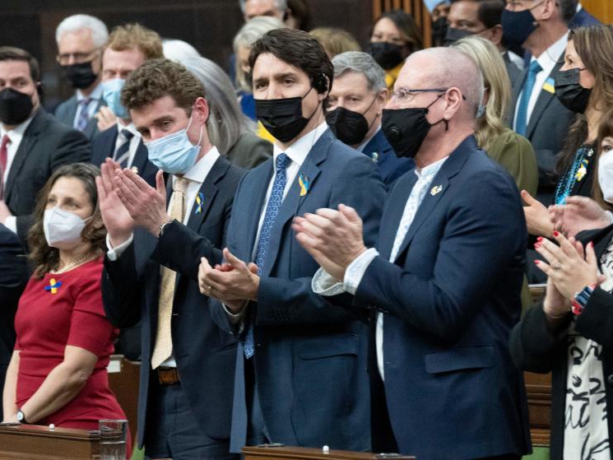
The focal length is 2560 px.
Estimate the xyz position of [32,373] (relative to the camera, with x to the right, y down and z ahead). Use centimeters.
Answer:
(-100, 52, 930)

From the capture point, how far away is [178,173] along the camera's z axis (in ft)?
28.6

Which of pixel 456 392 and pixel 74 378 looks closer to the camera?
pixel 456 392

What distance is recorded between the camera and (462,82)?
23.8 feet

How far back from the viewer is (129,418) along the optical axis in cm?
1169

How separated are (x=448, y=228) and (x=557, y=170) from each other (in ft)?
7.93

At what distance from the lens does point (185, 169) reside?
8648mm

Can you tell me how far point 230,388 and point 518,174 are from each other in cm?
180

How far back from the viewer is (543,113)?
1054 cm

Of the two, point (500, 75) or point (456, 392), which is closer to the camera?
point (456, 392)

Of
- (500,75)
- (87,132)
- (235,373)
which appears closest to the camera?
(235,373)

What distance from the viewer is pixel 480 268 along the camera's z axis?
6.56m

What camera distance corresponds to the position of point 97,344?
361 inches

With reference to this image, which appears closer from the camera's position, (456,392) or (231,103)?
(456,392)

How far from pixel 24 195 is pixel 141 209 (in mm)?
4205

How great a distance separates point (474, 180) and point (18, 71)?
670 cm

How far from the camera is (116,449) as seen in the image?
7250 millimetres

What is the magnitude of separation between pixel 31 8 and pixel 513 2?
301 inches

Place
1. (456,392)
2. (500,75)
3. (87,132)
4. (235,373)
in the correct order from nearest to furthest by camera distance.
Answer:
(456,392) → (235,373) → (500,75) → (87,132)

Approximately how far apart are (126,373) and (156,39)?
7.06 ft

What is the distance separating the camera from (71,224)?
947 centimetres

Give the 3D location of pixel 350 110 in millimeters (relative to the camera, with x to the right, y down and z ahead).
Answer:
(176, -481, 10305)

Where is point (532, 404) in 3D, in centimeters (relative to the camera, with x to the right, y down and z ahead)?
(81, 63, 920)
